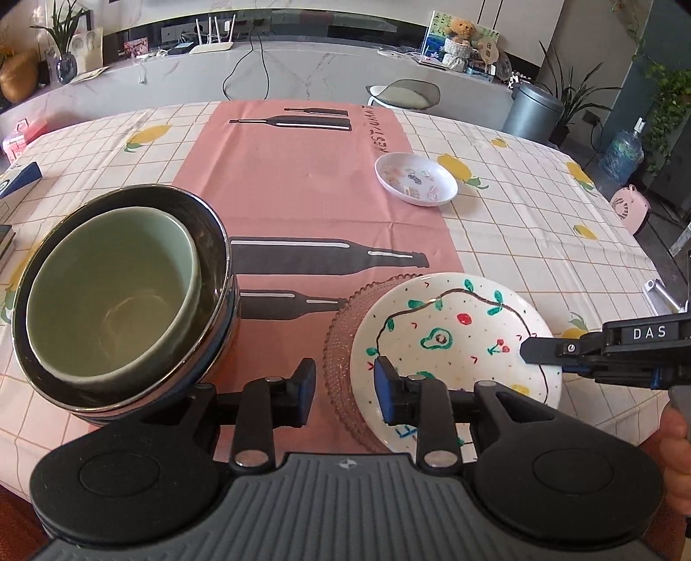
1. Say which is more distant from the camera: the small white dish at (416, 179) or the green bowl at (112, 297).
the small white dish
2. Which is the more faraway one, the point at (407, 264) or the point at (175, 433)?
the point at (407, 264)
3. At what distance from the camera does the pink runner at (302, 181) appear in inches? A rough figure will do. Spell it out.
thirteen inches
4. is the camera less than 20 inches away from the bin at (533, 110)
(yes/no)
no
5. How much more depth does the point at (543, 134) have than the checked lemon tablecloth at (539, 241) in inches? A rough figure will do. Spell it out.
thirty-five inches
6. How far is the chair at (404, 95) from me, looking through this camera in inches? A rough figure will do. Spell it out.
forty-four inches
